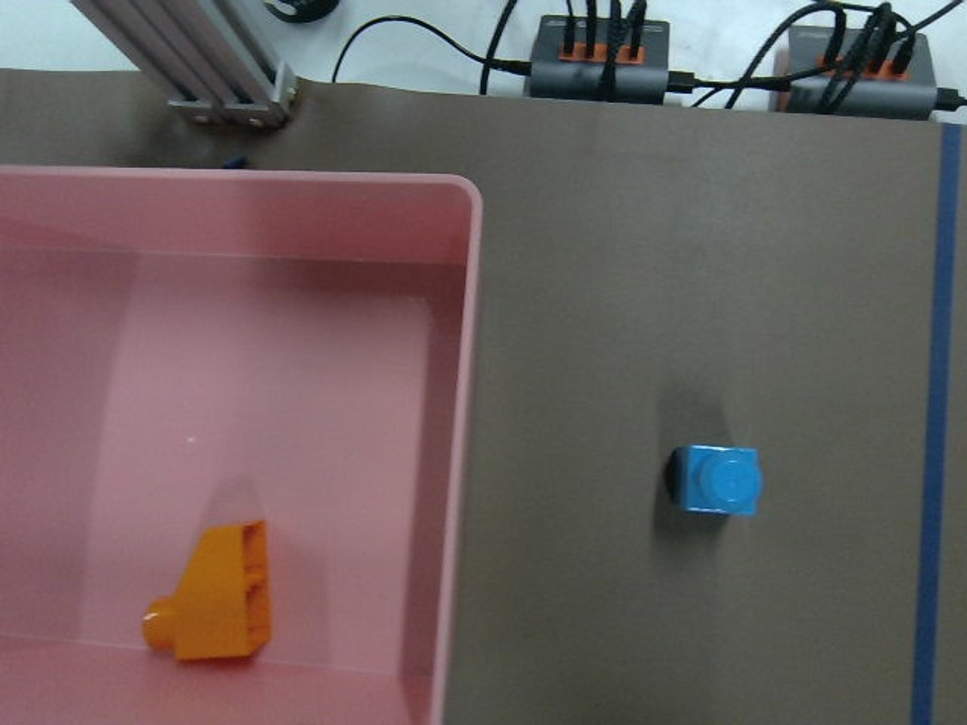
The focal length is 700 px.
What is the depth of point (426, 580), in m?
0.366
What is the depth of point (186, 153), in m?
0.417
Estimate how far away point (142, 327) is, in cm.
40.2
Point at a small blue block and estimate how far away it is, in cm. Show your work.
Pixel: (716, 479)
Opposite edges: (716, 512), (720, 447)
Span in the image = √((720 - 716)² + (512 - 447)²) = 65 px
True span ≈ 2.9 cm
Depth = focal length × true span / span in the image = 700 × 2.9 / 65 = 31.2 cm
